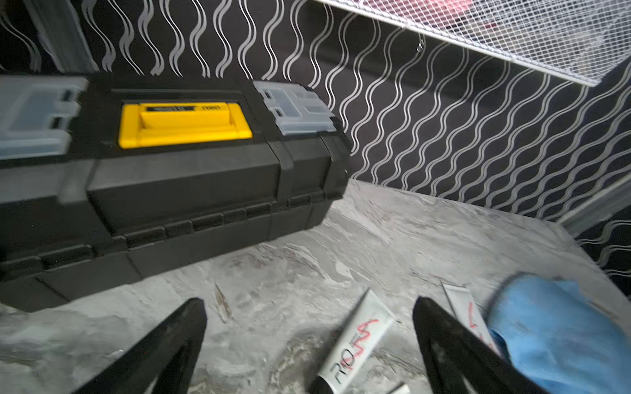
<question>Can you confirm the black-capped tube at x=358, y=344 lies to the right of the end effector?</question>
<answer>yes</answer>
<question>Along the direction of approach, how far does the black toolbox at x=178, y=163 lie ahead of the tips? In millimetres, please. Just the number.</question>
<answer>133</answer>
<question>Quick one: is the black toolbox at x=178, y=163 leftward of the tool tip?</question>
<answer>yes</answer>
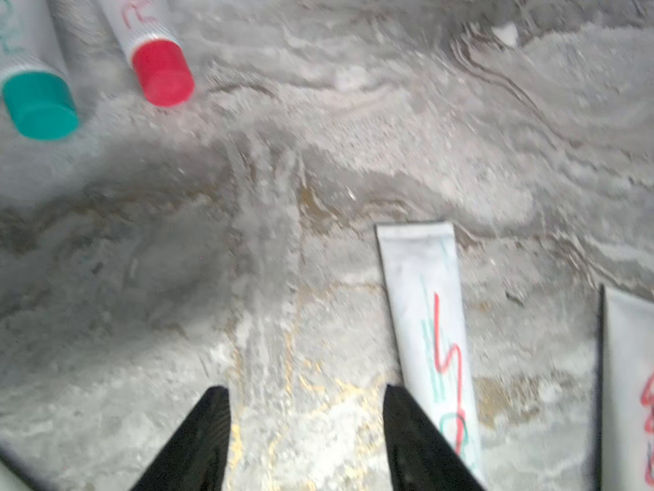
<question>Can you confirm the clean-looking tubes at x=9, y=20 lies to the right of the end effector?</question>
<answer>no</answer>
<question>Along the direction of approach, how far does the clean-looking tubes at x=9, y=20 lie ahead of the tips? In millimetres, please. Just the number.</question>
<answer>124</answer>
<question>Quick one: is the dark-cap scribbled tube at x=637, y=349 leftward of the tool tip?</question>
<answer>no</answer>
